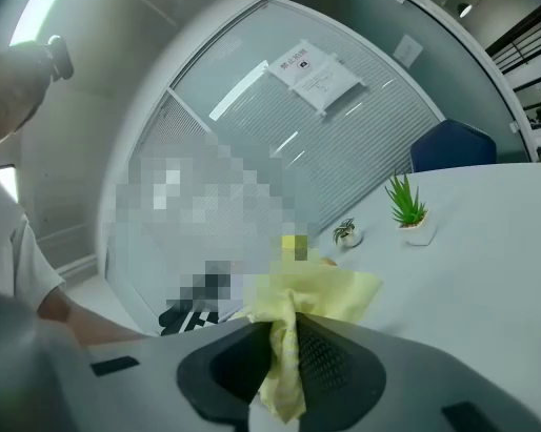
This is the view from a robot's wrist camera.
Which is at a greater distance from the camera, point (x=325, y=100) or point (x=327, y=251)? point (x=325, y=100)
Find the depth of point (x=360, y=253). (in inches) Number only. 14.1
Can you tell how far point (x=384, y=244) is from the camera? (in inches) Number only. 12.0
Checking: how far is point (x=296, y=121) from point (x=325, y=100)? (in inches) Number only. 8.1
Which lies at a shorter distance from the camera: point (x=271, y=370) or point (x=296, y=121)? point (x=271, y=370)
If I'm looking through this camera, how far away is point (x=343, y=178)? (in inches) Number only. 32.3
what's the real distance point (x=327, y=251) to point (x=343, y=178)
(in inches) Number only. 18.8
